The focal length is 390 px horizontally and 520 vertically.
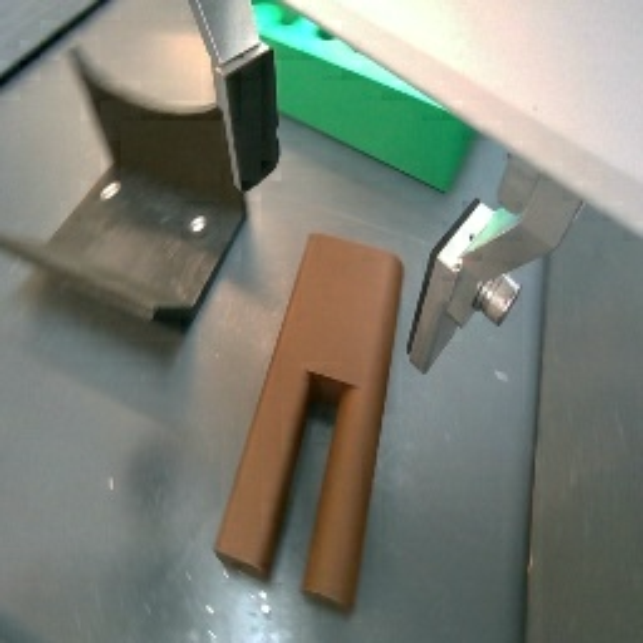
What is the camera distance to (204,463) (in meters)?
0.208

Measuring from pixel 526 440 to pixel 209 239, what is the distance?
0.713 ft

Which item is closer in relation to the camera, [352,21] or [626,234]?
[352,21]

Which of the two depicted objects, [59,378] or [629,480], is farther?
[59,378]

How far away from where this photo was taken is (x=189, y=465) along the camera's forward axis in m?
0.207

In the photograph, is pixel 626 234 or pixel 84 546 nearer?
pixel 84 546

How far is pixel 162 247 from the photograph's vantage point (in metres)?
0.269

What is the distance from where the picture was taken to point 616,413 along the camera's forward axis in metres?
0.181

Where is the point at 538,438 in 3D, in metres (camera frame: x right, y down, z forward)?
(0.118, 0.046, 0.204)

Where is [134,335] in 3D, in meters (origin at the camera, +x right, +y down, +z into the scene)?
(-0.113, 0.006, 0.245)

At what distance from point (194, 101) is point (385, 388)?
27.9cm

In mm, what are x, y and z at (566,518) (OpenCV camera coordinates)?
(114, 67, 175)

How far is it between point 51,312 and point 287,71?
0.223 meters

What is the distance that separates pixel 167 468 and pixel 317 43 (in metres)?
0.257

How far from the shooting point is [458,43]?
68 millimetres

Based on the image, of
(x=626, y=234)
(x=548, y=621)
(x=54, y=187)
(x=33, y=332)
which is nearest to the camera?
(x=548, y=621)

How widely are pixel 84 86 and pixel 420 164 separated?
9.65 inches

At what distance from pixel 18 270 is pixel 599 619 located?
1.168 ft

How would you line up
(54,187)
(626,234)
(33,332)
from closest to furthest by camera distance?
(626,234)
(33,332)
(54,187)

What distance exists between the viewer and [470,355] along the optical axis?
0.237m

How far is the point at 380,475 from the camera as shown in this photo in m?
0.204

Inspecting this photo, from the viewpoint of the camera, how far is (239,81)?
0.454 feet

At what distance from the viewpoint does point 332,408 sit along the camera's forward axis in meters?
0.222
